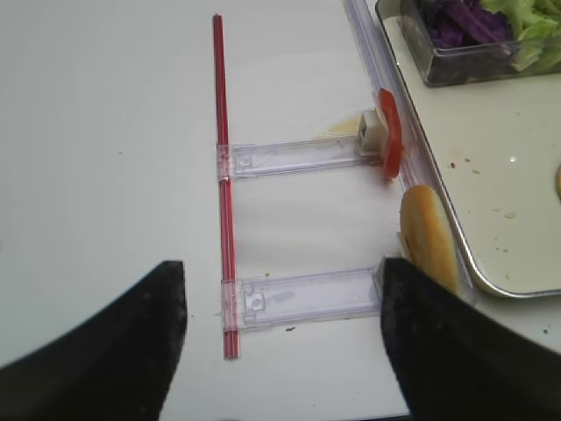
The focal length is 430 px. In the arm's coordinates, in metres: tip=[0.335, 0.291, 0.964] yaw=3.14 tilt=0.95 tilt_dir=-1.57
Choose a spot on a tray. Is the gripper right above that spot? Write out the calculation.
Tray: pixel (492, 145)
Going straight down, the gripper lands at: (285, 398)
Offset right in the image ≈ 0.198 m
Offset up in the image ≈ 0.212 m
Image right, in the arm's axes = (cos(yaw), sin(yaw)) = (cos(3.14), sin(3.14)) = (-1.000, 0.002)
Image up, in the arm's axes = (-sin(yaw), cos(yaw)) = (-0.002, -1.000)
Move = offset right · image right + offset up · image up = 0.198 · (-1.000, 0.002) + 0.212 · (-0.002, -1.000) = (-0.198, -0.212) m
Target = tip + move = (0.335, 0.291) + (-0.198, -0.212) = (0.137, 0.079) m
Length of the move = √((-0.198)² + (-0.212)²) = 0.290 m
Lined up (within 0.02 m)? 0.290 ≥ 0.02, so no
